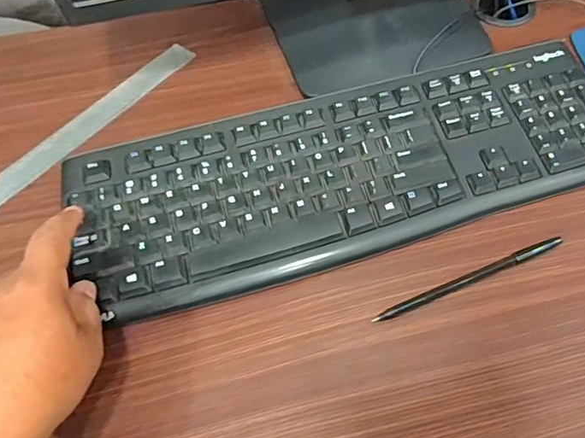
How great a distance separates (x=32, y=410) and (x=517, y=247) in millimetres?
308

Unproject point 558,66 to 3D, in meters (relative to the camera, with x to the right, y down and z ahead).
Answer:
(0.234, -0.136, 0.426)

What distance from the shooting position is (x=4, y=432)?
0.897 ft

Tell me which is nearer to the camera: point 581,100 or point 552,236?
point 552,236

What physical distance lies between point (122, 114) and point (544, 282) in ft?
1.257

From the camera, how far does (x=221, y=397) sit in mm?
352

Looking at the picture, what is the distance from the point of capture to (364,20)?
19.90 inches

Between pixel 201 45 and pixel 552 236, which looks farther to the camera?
pixel 201 45

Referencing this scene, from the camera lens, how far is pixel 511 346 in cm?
32.8

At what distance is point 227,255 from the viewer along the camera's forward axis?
38.8 cm

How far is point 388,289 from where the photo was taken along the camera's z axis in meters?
0.366

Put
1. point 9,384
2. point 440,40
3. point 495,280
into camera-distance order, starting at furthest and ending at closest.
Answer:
point 440,40 → point 495,280 → point 9,384

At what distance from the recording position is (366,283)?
0.372 m

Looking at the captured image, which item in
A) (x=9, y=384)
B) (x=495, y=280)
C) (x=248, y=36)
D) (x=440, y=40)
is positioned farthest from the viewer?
(x=248, y=36)

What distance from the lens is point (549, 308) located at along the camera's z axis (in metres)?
0.336

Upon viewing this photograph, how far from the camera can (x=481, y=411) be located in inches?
12.18

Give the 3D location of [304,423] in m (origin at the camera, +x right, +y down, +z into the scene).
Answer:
(0.010, 0.129, 0.331)

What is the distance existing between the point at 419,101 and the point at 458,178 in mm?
85

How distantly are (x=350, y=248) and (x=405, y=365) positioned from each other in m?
0.093

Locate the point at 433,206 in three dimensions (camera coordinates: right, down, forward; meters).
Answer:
(0.107, -0.010, 0.380)

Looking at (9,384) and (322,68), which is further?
(322,68)

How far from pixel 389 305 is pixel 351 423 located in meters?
0.082

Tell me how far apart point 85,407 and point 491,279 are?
11.06 inches
